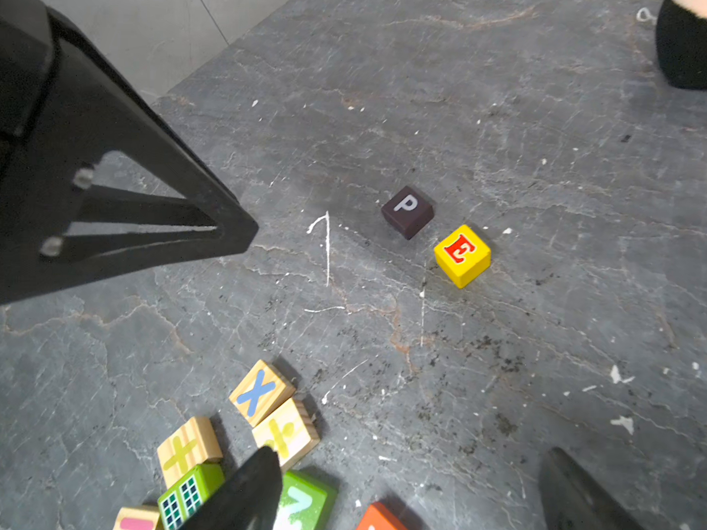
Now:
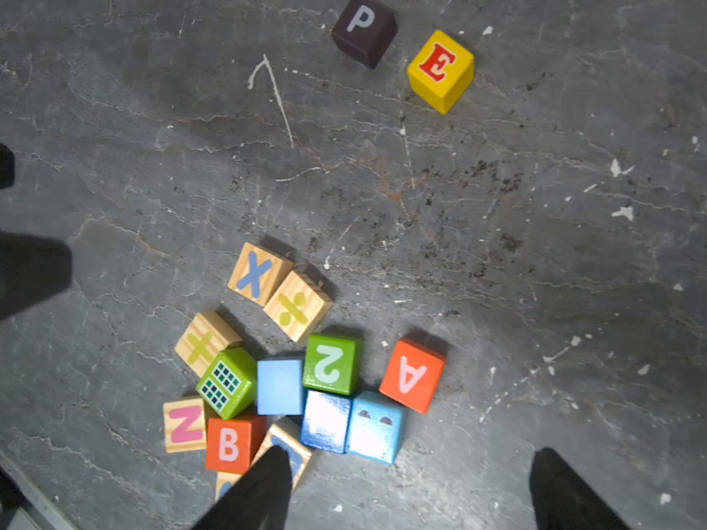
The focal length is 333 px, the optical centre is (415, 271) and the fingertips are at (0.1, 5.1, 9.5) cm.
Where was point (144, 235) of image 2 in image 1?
[179, 330]
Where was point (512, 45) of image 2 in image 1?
[526, 246]
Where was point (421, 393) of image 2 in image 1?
out of view
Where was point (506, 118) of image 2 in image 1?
[514, 304]
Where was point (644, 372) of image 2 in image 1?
out of view
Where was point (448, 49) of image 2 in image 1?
[470, 240]
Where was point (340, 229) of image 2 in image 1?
[346, 368]
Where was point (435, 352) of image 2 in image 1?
out of view
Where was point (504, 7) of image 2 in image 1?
[523, 217]
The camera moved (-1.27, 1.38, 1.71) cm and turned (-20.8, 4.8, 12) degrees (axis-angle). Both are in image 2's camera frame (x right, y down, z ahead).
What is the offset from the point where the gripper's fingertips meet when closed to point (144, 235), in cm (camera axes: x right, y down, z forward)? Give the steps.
In image 1: (179, 330)
Lens distortion: small, but non-square pixels can throw off triangulation
Depth by eye ≈ 24.2 cm
Right of the camera ≈ -19.6 cm
Down from the camera ≈ -2.4 cm
Offset = (right, down, depth) - fingertips = (-19.6, -2.4, 24.2) - (0.1, 5.1, 9.5) = (-19.7, -7.5, 14.7) cm
Would the fingertips close on that exact spot? no
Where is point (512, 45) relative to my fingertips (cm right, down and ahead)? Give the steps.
In image 1: (526, 246)
Lens distortion: small, but non-square pixels can throw off triangulation
Depth by eye ≈ 20.6 cm
Right of the camera ≈ 6.1 cm
Down from the camera ≈ -13.0 cm
Offset = (right, down, depth) - fingertips = (6.1, -13.0, 20.6) - (0.1, 5.1, 9.5) = (6.0, -18.1, 11.1) cm
Would the fingertips close on that exact spot? no
